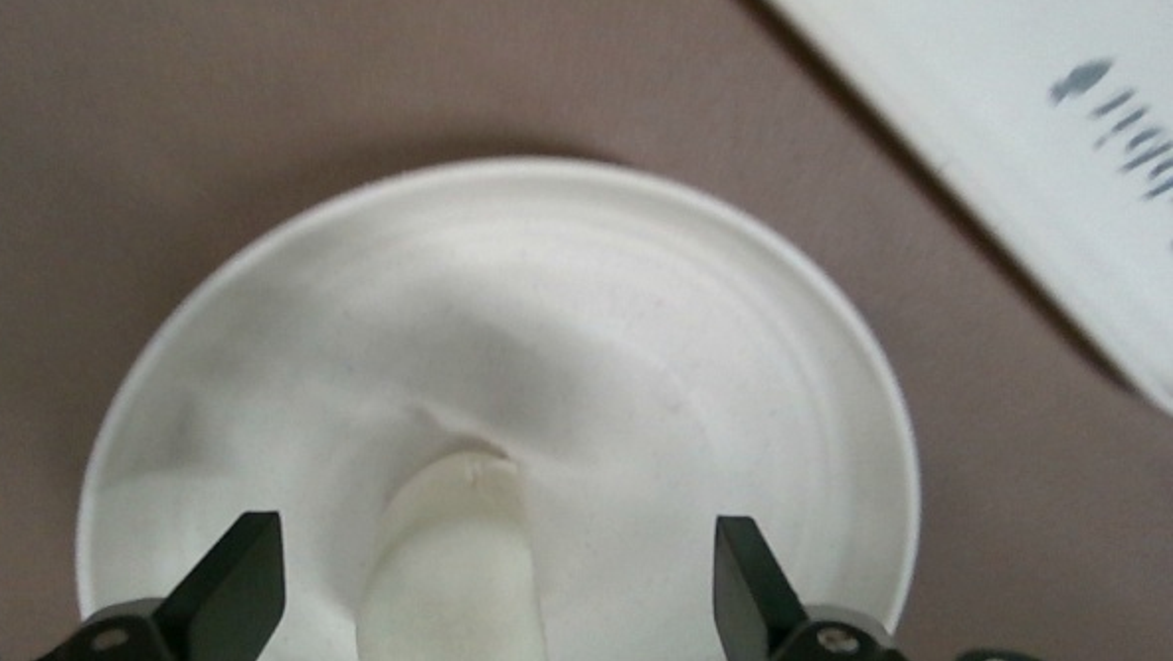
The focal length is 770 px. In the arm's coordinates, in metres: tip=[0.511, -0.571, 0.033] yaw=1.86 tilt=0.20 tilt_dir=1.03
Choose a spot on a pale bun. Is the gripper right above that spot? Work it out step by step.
Pale bun: at (455, 612)
Where the gripper would land: (498, 563)
Error right in the picture ≈ -0.009 m
Error up in the picture ≈ 0.002 m
Picture right, in the arm's axes = (cos(yaw), sin(yaw)) = (cos(1.86), sin(1.86)) = (-0.285, 0.958)
Picture up, in the arm's axes = (-sin(yaw), cos(yaw)) = (-0.958, -0.285)
Move = error right × picture right + error up × picture up = -0.009 × (-0.285, 0.958) + 0.002 × (-0.958, -0.285) = (0.001, -0.009) m
Target = tip + move = (0.511, -0.571) + (0.001, -0.009) = (0.512, -0.580) m
Distance to move = √(0.001² + (-0.009)²) = 0.009 m
Lined up (within 0.02 m)? 0.009 < 0.02, so yes
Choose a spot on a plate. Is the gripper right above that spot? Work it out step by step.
Plate: at (501, 198)
Where the gripper would land: (498, 563)
Error right in the picture ≈ 0.005 m
Error up in the picture ≈ 0.076 m
Picture right, in the arm's axes = (cos(yaw), sin(yaw)) = (cos(1.86), sin(1.86)) = (-0.285, 0.958)
Picture up, in the arm's axes = (-sin(yaw), cos(yaw)) = (-0.958, -0.285)
Move = error right × picture right + error up × picture up = 0.005 × (-0.285, 0.958) + 0.076 × (-0.958, -0.285) = (-0.074, -0.017) m
Target = tip + move = (0.511, -0.571) + (-0.074, -0.017) = (0.437, -0.588) m
Distance to move = √((-0.074)² + (-0.017)²) = 0.076 m
Lined up (within 0.02 m)? 0.076 ≥ 0.02, so no
